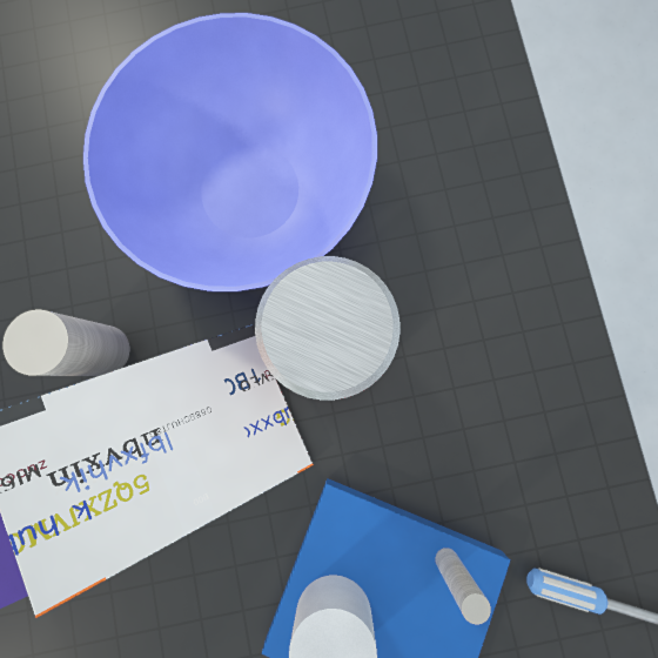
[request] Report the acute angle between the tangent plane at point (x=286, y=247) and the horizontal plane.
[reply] roughly 38°
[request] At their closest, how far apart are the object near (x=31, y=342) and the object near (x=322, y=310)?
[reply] roughly 117 mm
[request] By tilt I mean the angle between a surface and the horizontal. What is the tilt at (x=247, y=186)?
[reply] roughly 0°
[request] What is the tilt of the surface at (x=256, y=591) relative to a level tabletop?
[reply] roughly 0°
